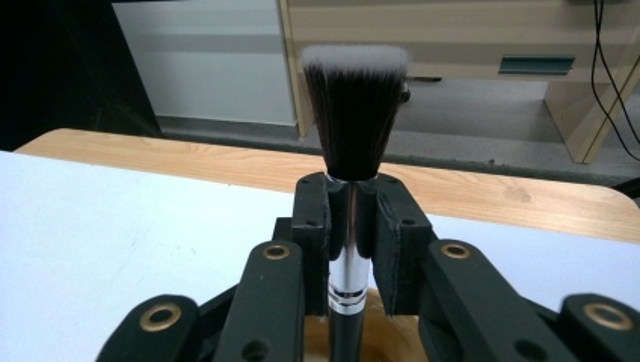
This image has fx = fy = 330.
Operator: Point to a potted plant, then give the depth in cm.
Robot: This photo doesn't show any potted plant.
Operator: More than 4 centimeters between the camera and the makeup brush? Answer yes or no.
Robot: Yes.
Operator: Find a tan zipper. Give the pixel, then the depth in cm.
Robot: This photo doesn't show any tan zipper.
